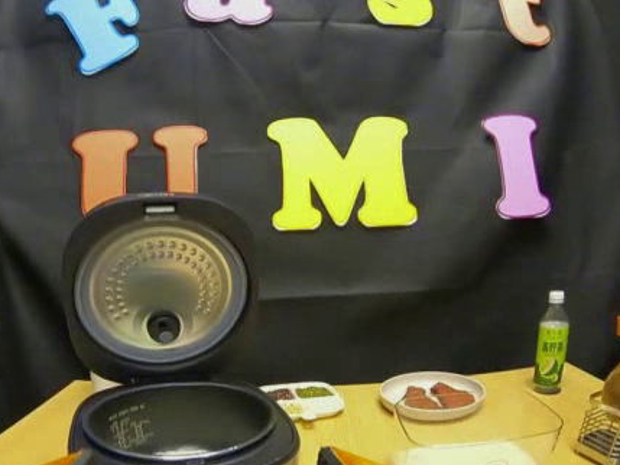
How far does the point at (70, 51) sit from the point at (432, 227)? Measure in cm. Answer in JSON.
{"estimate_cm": 103.3}
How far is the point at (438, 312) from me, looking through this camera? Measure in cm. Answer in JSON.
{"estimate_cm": 108.1}
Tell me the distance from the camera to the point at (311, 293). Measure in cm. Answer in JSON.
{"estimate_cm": 104.9}
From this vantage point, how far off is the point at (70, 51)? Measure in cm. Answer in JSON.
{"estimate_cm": 97.2}
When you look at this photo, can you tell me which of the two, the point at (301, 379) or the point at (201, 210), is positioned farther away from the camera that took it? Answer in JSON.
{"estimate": "point at (301, 379)"}
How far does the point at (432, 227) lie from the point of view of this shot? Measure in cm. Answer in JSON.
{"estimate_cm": 108.8}
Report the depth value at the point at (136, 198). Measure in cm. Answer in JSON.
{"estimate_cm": 42.9}
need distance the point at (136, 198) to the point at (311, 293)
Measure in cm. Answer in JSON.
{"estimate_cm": 67.4}
